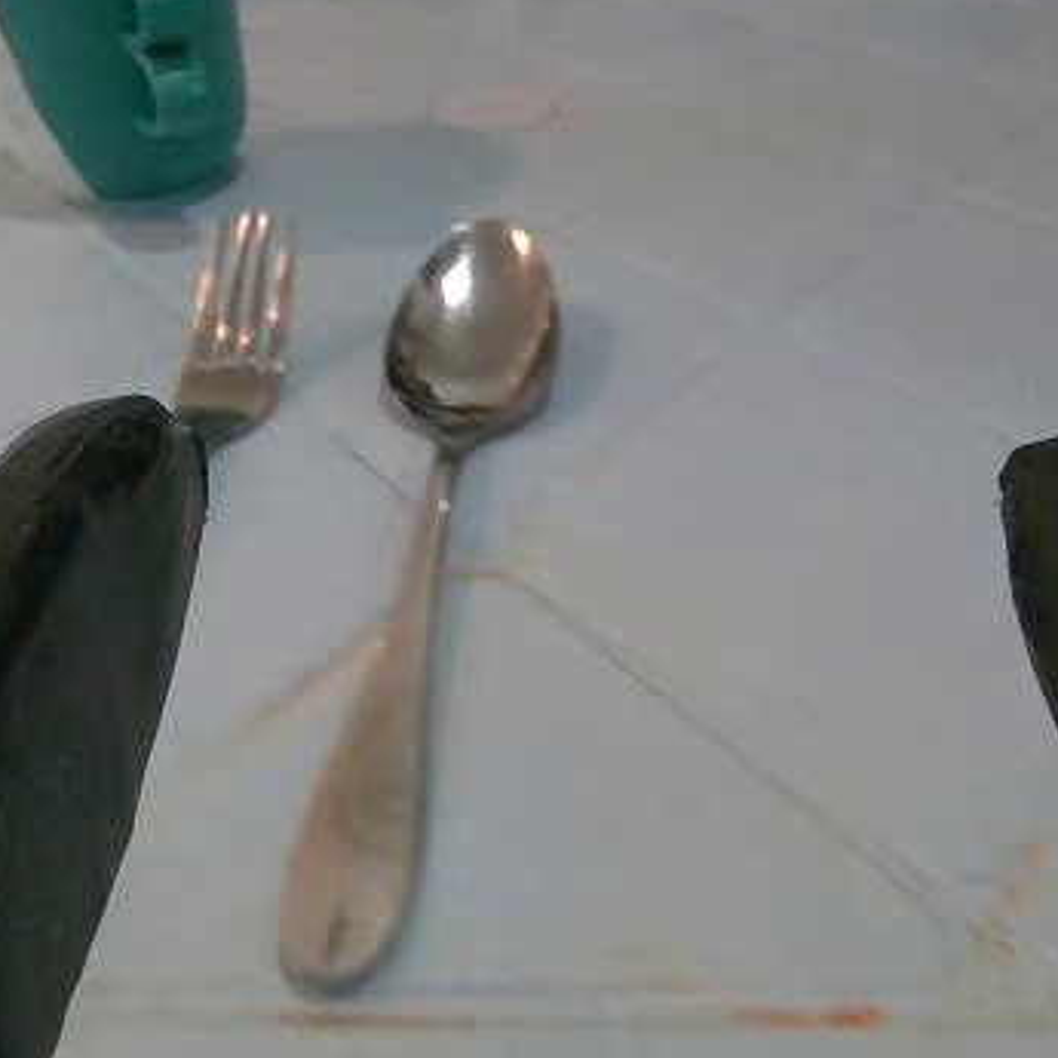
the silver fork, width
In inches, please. Just about 0.9 inches.
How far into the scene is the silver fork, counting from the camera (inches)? The depth is 11.8 inches.
